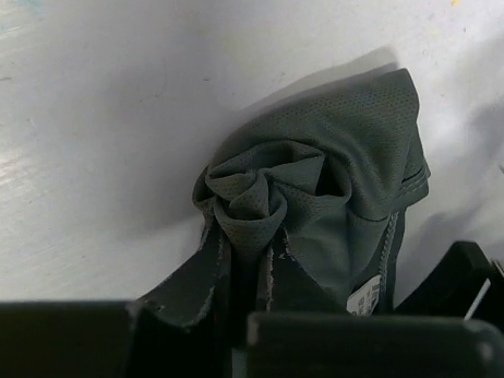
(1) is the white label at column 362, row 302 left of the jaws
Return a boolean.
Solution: false
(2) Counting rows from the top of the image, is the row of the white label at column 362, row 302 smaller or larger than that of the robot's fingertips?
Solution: larger
